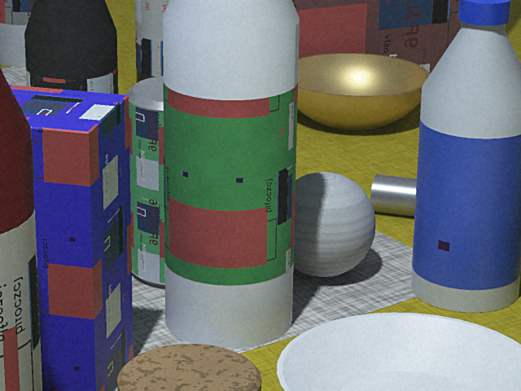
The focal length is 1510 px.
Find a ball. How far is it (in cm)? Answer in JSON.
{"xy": [330, 224], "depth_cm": 93.0}
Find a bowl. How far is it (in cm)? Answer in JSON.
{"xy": [360, 82], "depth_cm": 130.4}
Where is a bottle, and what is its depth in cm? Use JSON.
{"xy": [470, 169], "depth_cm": 89.0}
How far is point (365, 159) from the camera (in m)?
1.176
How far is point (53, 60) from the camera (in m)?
0.966
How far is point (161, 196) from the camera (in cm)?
92.3
